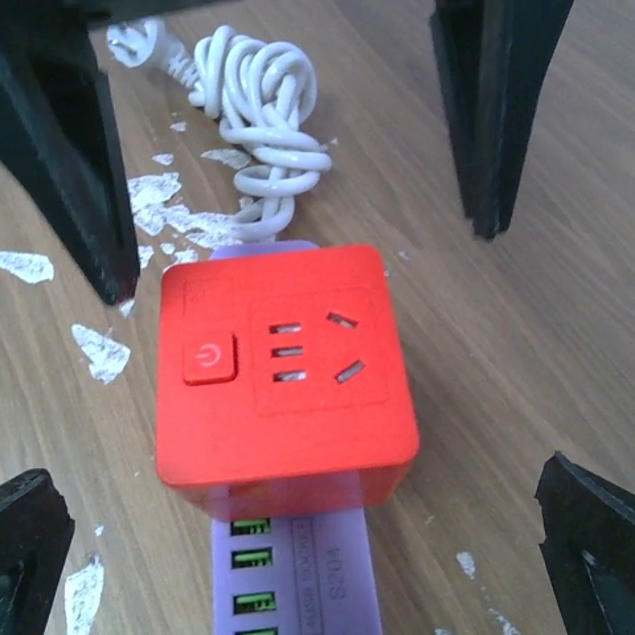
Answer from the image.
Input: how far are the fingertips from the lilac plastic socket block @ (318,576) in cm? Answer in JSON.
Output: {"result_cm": 7.3}
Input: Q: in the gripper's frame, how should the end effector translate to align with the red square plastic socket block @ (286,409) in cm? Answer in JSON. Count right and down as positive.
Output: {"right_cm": -0.4, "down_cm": -0.1}
